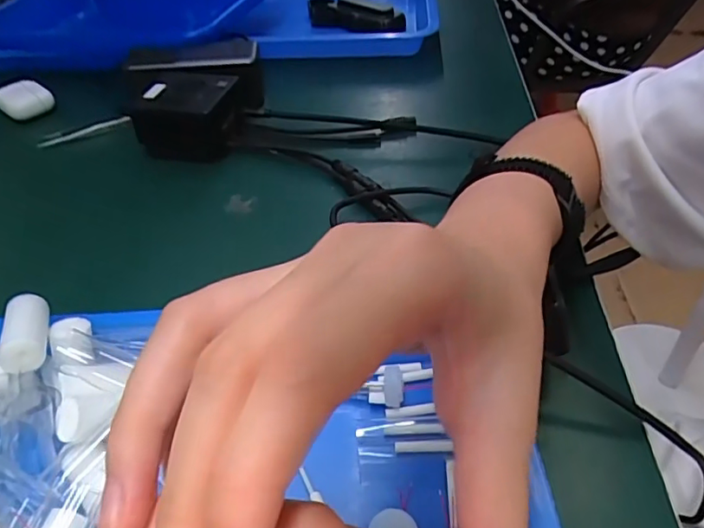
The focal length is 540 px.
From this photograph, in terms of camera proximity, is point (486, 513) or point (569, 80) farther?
point (569, 80)

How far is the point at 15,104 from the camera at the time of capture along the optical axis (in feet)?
1.768

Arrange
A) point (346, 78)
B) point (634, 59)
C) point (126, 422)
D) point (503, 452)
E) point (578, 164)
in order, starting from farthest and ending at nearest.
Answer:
point (634, 59), point (346, 78), point (578, 164), point (503, 452), point (126, 422)

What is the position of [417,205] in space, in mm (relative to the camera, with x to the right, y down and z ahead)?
(50, -45, 413)

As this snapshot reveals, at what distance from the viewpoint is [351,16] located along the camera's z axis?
0.702 metres

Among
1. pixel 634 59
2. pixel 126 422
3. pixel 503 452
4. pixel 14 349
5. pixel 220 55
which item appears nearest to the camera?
pixel 126 422

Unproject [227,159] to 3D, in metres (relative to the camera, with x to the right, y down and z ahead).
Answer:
(-0.109, -0.092, 0.475)

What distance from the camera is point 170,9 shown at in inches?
34.07

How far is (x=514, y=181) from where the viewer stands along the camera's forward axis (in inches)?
10.01

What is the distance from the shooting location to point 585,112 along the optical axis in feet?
1.072

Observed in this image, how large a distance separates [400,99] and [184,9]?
1.530 feet

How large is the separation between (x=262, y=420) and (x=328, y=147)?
405 millimetres

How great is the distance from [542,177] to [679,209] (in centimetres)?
10.0

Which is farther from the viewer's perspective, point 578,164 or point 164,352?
point 578,164

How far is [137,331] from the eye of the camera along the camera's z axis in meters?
0.288

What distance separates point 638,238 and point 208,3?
720 mm

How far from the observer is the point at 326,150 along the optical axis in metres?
0.476

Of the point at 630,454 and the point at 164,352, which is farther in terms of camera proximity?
the point at 630,454

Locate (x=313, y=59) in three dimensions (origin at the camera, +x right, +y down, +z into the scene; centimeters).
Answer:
(-4.5, -23.9, 63.3)

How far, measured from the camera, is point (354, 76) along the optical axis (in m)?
0.600

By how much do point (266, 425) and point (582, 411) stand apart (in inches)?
9.10

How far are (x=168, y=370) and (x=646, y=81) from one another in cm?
31.1

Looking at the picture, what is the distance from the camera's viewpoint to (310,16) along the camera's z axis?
2.296 feet
